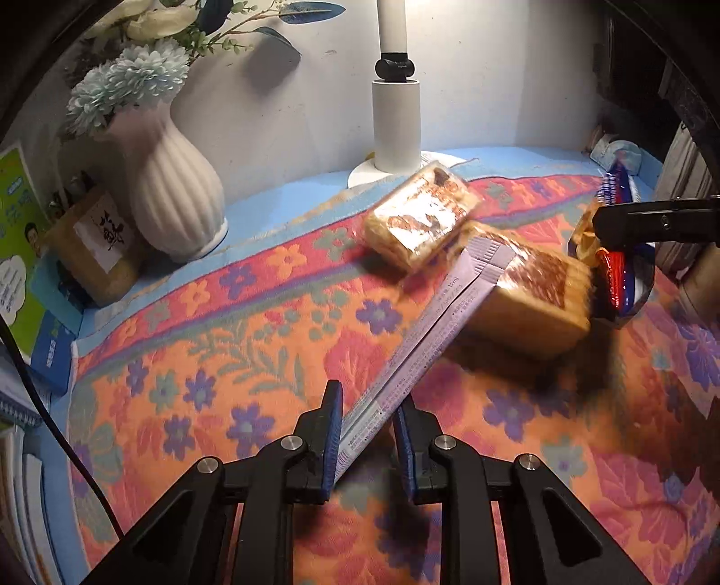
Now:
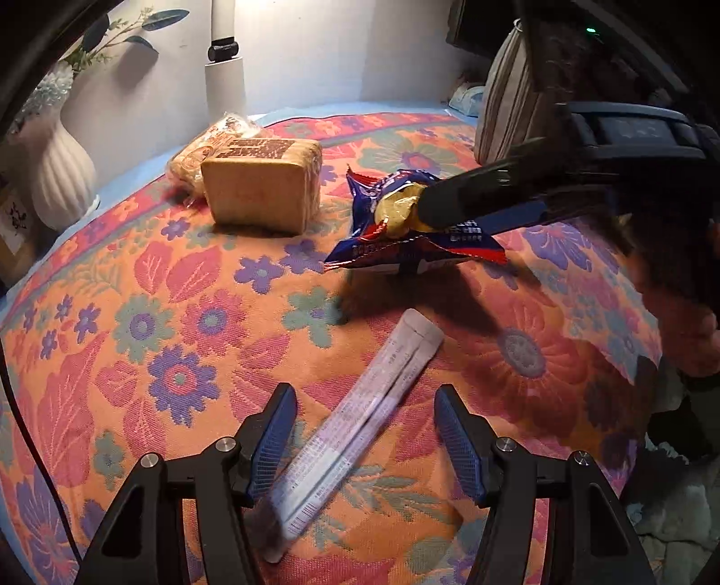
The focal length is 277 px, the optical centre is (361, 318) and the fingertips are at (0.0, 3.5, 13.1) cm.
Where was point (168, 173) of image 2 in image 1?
[357, 229]
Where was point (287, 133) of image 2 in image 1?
[492, 199]
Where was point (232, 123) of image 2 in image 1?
[445, 178]
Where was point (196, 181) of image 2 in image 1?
[413, 258]
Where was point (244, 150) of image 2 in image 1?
[515, 273]
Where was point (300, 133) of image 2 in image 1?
[502, 200]
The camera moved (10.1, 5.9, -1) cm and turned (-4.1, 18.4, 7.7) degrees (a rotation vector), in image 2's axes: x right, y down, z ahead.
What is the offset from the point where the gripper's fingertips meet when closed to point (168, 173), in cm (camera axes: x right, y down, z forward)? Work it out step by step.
Same point in image 1: (357, 229)
Lens distortion: too large to triangulate
Estimated depth ≈ 16.8 cm
Right of the camera ≈ -16.4 cm
Down from the camera ≈ -12.2 cm
From the fingertips = (right, down, depth) − fingertips = (-16.4, -12.2, 16.8) − (0.0, 3.5, 13.1) = (-16.4, -15.7, 3.7) cm
If I closed now, would that point be between the fingertips? no
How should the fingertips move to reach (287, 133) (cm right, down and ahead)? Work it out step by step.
Same point in image 1: (492, 199)
Lens distortion: too large to triangulate
Estimated depth ≈ 22.9 cm
Right of the camera ≈ -7.6 cm
Down from the camera ≈ -18.8 cm
From the fingertips = (right, down, depth) − fingertips = (-7.6, -18.8, 22.9) − (0.0, 3.5, 13.1) = (-7.6, -22.3, 9.8) cm
If I closed now, would that point be between the fingertips? no
